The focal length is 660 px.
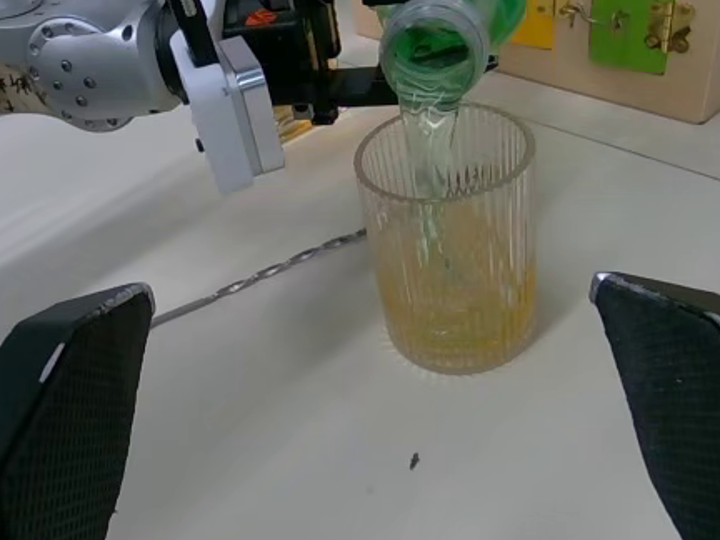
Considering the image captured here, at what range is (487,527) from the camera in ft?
0.76

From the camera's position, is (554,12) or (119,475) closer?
(119,475)

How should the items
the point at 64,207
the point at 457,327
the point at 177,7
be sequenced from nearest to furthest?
1. the point at 177,7
2. the point at 457,327
3. the point at 64,207

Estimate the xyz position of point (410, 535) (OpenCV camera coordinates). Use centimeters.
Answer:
(1.7, 9.3, 23.2)

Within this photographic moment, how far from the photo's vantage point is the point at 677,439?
85 mm

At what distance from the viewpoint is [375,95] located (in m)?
0.30

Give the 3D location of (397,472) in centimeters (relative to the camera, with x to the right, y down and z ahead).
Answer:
(1.4, 7.7, 25.3)

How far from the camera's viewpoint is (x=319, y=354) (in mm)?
304

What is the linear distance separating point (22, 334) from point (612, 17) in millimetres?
387

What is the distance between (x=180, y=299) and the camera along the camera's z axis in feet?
1.14

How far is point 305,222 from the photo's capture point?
0.38 meters

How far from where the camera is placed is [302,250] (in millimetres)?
364

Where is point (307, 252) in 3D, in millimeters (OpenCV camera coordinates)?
(-30, -10, 361)

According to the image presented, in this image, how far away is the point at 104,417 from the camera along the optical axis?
0.258 ft

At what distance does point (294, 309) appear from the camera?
33.0cm

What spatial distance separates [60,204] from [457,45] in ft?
1.04

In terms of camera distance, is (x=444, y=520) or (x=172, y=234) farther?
(x=172, y=234)

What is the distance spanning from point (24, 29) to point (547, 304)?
0.26m

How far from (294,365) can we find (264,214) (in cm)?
12.7

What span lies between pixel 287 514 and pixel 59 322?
0.19m

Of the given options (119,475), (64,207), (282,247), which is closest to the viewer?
(119,475)

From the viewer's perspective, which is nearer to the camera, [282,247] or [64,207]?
[282,247]

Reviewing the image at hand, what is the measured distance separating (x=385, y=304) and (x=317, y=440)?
0.06 metres
